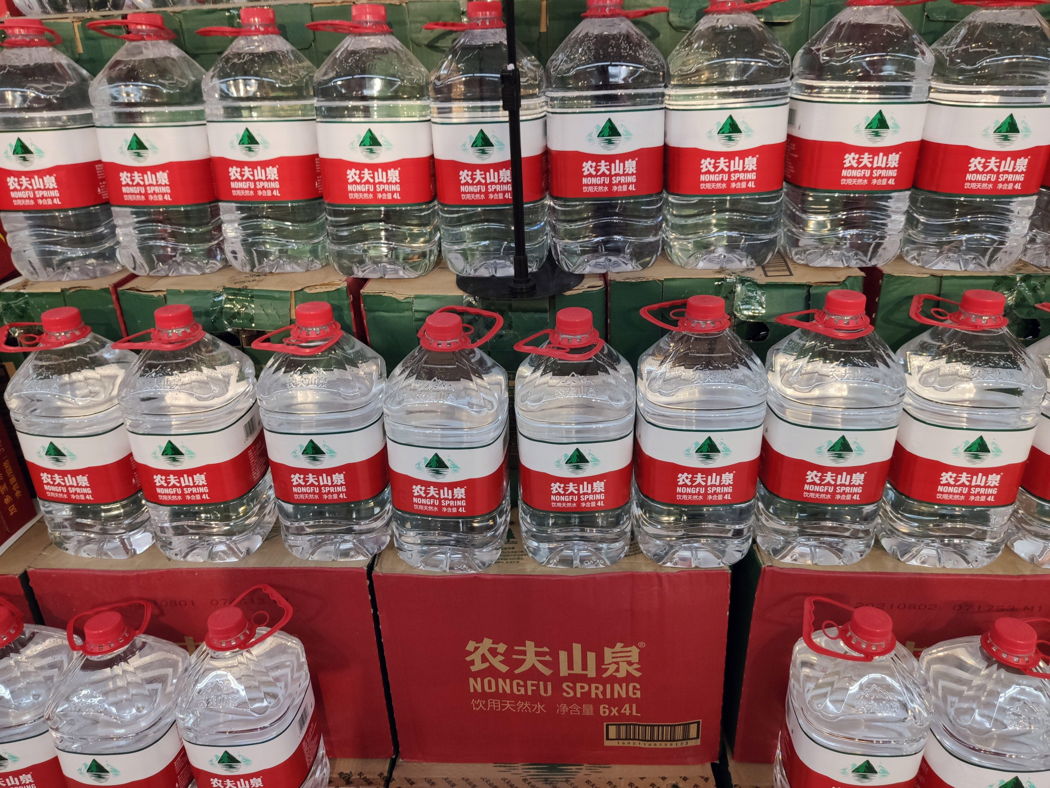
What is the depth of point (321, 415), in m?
0.923
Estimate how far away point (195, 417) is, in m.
0.930
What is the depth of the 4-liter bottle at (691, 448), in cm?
95.0
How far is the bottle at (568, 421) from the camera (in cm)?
97.8
